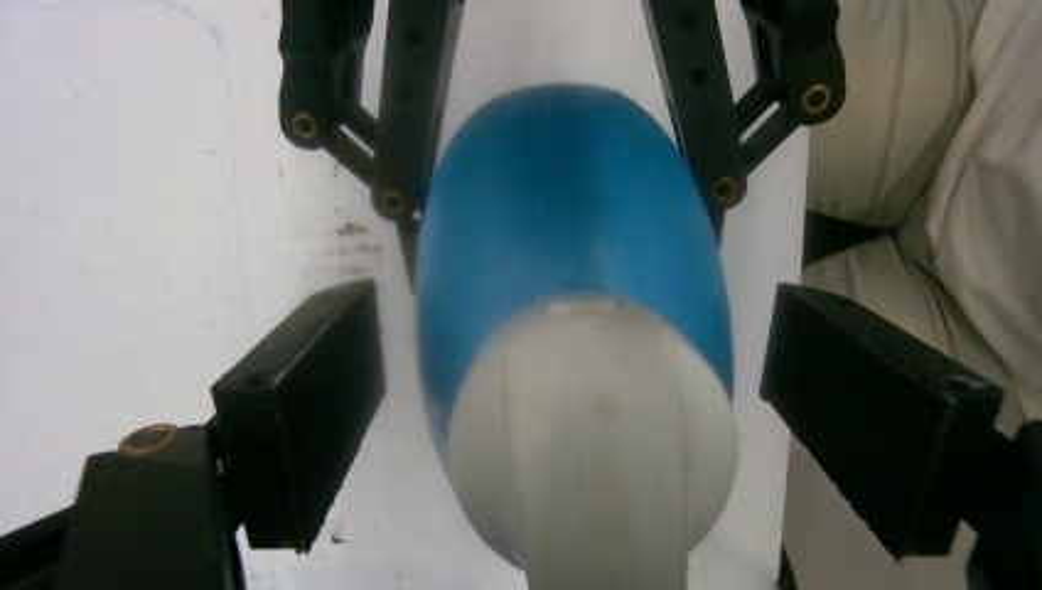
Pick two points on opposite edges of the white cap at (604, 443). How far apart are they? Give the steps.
Actual size ≈ 2.9 cm
Edge pixels: (448, 443), (736, 443)
Size in pixels = 736 − 448 = 288 px
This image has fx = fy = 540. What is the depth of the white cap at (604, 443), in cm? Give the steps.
Depth = focal length × actual size / size in pixels = 540 × 2.9 / 288 = 5.4 cm
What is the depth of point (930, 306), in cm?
40.0
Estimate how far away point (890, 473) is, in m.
0.089
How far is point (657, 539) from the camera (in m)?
0.050
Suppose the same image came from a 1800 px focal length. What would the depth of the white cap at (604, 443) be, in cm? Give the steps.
Depth = focal length × actual size / size in pixels = 1800 × 2.9 / 288 = 18.1 cm
